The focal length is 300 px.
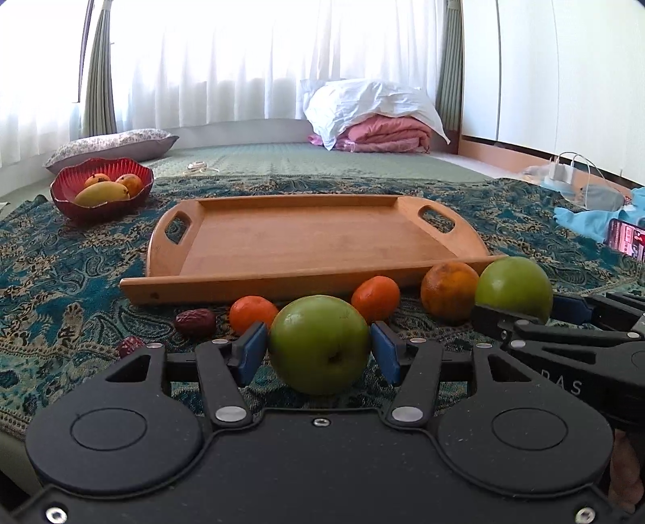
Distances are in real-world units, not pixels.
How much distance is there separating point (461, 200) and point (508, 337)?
52.4 centimetres

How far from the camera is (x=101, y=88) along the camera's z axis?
116.7 centimetres

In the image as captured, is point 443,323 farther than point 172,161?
No

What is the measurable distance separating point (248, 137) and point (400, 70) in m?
1.06

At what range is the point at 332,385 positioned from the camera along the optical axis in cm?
13.2

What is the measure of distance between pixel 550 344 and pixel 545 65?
4.912ft

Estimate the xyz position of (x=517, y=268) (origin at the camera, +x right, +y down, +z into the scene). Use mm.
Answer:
(127, 10, 165)

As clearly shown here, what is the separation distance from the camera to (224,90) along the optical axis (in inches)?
59.23

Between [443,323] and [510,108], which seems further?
[510,108]

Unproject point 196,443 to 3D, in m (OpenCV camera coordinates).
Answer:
(-0.025, 0.038, 0.047)

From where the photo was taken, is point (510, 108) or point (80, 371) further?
point (510, 108)

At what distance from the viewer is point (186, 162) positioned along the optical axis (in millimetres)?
1079

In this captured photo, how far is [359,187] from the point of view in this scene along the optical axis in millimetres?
642

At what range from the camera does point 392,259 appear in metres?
0.31

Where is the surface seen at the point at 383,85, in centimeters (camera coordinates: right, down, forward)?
(33.4, -89.8, 140.9)

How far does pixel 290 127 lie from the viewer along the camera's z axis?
1.69 m

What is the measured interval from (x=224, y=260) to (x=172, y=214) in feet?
0.33

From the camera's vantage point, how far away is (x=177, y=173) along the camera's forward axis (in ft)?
2.75

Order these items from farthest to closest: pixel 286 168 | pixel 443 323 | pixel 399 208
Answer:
pixel 286 168 → pixel 399 208 → pixel 443 323

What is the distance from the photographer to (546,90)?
91.8 centimetres

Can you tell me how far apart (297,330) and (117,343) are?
0.15m

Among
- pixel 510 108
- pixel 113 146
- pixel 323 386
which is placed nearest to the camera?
pixel 323 386

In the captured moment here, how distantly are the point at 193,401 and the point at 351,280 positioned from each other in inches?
6.02
